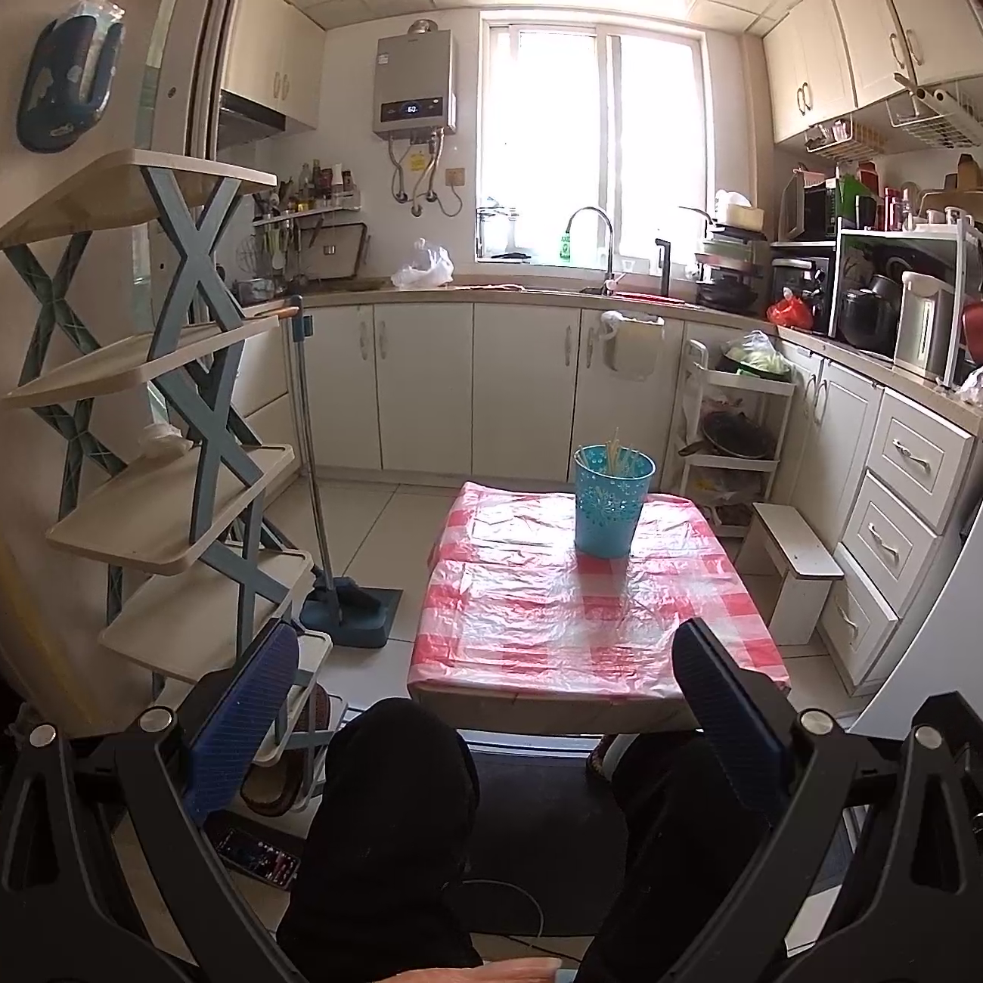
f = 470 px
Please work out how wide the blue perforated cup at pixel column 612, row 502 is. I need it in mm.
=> Around 115 millimeters across.
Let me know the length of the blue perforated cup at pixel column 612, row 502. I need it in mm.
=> Looks like 194 millimeters.
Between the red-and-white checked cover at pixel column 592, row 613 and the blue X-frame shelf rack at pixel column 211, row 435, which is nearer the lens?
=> The blue X-frame shelf rack is nearer.
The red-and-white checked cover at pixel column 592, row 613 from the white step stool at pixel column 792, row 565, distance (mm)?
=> Close to 719 millimeters.
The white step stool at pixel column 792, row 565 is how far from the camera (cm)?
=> The white step stool at pixel column 792, row 565 sits about 97.8 centimeters away.
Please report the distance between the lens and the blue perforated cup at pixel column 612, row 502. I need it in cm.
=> It's roughly 69.9 centimeters from the lens.
